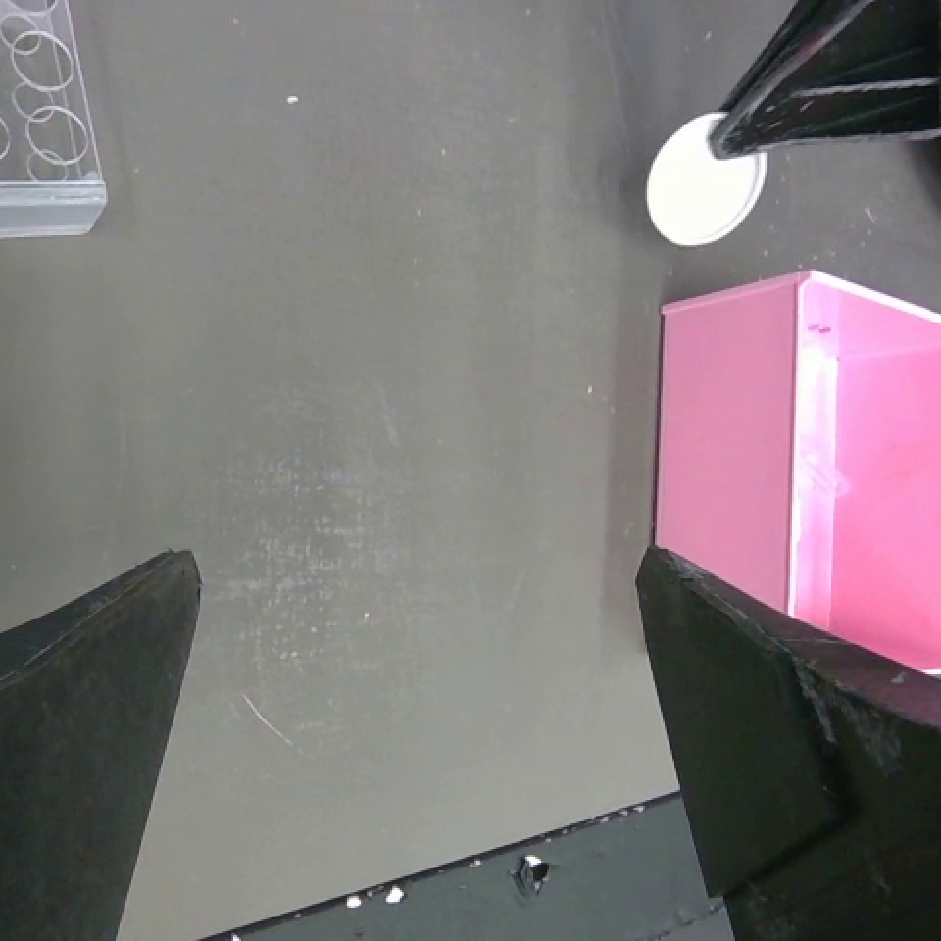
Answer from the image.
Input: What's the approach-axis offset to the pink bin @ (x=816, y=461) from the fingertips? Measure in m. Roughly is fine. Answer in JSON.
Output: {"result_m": 0.20}
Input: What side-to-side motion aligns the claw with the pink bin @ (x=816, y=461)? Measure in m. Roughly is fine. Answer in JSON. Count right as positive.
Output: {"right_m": 0.22}
